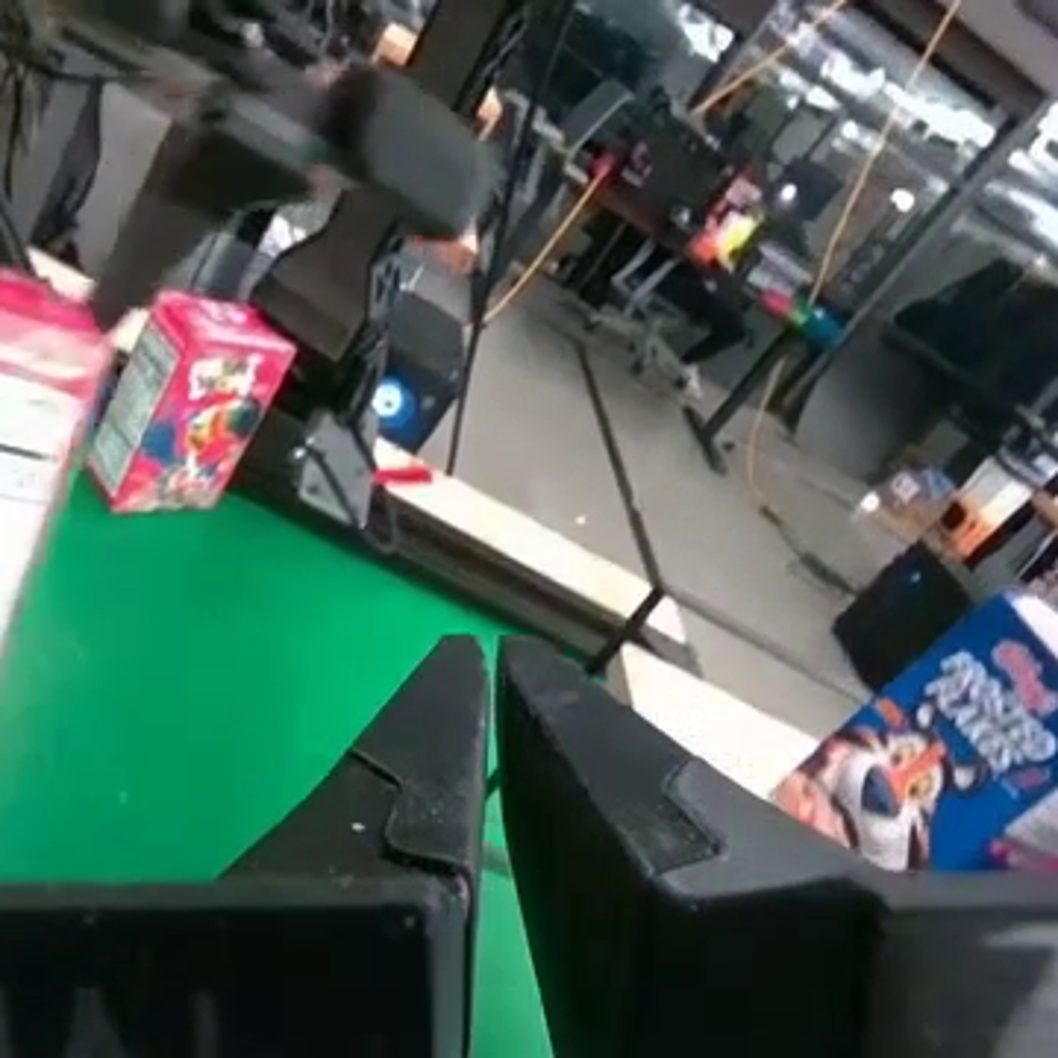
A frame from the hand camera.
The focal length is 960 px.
Input: A card covers exactly one half of the image, left or right. Which half must it be if the part of the blue cereal box at (1015, 739) is hidden?
Output: Right
Input: The blue cereal box at (1015, 739) would linger in the frame longest under a pan in which direction, left or right?
Output: Right
